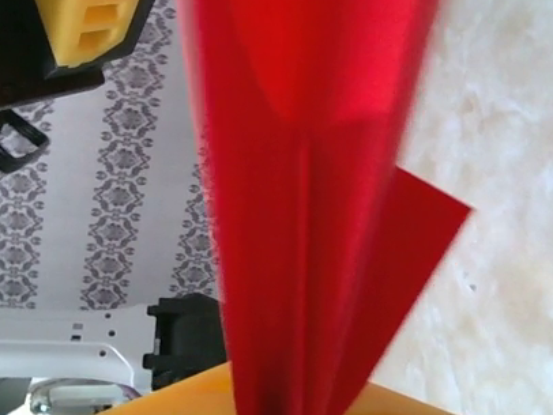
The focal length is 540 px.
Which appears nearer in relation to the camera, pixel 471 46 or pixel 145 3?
pixel 145 3

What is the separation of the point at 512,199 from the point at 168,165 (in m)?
0.55

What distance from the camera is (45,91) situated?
172mm

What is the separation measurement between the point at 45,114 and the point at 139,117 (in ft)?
0.39

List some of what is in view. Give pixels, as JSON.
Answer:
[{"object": "paper", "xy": [311, 53]}]

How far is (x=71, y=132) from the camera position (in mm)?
708

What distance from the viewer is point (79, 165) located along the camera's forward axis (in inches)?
28.80

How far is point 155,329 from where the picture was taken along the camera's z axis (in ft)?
1.60

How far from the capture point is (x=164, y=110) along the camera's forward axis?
28.31 inches

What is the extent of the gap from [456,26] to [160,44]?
434 millimetres

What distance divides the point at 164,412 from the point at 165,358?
0.42 m

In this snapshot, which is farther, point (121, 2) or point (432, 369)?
point (432, 369)

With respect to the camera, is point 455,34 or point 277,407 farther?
point 455,34

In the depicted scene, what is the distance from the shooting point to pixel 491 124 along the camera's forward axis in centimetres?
30.5

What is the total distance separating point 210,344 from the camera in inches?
19.15

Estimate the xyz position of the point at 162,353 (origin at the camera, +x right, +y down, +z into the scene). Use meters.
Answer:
(-0.101, 0.129, 0.480)

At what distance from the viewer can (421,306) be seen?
352mm

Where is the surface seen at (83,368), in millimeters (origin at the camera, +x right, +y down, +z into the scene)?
(-166, 138, 463)
